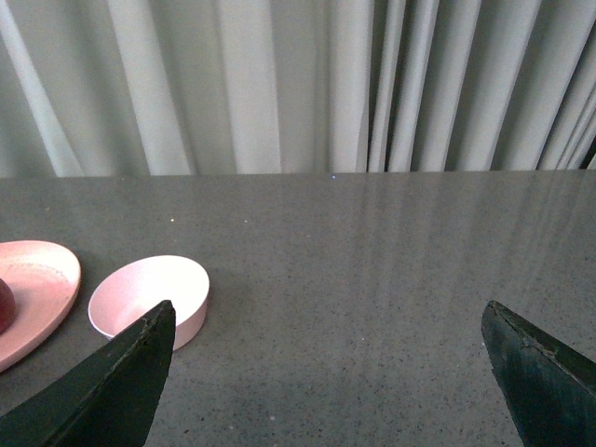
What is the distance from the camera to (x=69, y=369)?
1.179 feet

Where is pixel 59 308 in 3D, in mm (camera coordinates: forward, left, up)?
(421, 274, -93)

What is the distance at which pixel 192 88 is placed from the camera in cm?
67.5

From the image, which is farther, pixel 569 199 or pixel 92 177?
pixel 92 177

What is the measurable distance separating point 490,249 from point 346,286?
227mm

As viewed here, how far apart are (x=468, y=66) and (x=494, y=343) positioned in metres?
0.650

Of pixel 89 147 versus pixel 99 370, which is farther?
pixel 89 147

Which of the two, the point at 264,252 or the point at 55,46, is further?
the point at 55,46

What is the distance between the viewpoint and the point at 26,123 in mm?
694

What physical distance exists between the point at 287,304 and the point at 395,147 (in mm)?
412

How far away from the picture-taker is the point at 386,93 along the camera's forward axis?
625 millimetres

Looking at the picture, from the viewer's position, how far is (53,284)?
0.457 meters

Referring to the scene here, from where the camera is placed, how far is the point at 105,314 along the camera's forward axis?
15.38 inches

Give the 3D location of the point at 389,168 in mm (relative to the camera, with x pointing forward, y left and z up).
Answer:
(734, -181, 119)

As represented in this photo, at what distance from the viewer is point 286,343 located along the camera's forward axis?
38.5 cm

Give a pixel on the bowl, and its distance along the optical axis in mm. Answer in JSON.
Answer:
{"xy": [149, 293], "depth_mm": 439}

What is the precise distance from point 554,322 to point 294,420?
0.305 m

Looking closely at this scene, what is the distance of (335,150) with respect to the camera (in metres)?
0.719
